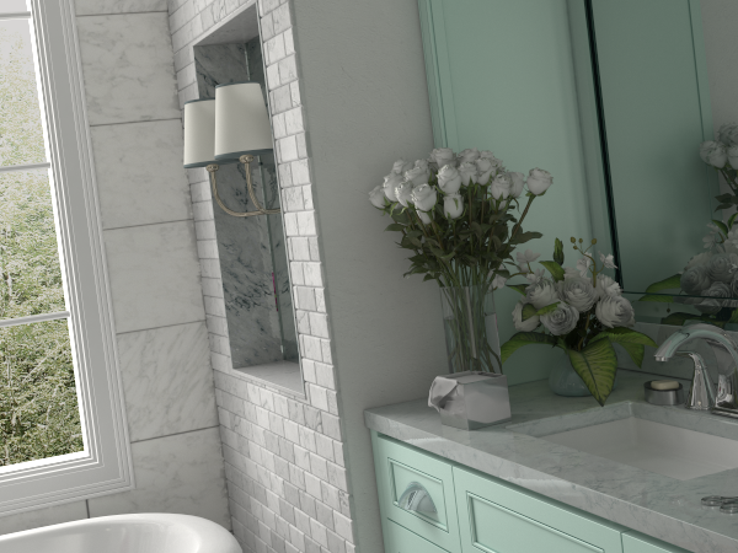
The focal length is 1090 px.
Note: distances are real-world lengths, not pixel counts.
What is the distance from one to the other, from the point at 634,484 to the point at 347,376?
1031 mm

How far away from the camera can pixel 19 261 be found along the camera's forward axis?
335 inches

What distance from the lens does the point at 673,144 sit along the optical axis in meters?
2.70

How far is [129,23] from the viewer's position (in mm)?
3761

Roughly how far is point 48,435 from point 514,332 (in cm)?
651

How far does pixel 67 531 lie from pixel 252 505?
0.61 m

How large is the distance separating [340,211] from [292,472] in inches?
34.3

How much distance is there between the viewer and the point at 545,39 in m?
2.96

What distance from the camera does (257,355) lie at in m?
3.69

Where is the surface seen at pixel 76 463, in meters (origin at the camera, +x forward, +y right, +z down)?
(3.72, -1.01, 0.65)

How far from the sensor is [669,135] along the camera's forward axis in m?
2.71

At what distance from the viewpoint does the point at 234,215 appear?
3.43 m

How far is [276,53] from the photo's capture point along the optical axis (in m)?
2.86

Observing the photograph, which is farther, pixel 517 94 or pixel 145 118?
pixel 145 118

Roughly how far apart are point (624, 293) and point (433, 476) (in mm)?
796

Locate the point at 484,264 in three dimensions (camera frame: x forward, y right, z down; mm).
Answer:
(2650, 276, -29)

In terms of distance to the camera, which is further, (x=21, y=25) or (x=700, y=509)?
(x=21, y=25)

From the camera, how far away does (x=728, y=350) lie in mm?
2313

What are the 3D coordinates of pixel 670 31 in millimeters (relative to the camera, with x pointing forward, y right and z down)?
(2645, 723, -590)

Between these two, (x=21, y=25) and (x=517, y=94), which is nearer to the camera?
(x=517, y=94)

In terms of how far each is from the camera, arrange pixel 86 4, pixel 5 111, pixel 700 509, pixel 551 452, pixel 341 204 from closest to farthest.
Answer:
pixel 700 509, pixel 551 452, pixel 341 204, pixel 86 4, pixel 5 111

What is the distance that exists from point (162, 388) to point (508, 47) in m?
1.76

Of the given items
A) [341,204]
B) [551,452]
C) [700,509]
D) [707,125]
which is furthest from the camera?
[341,204]
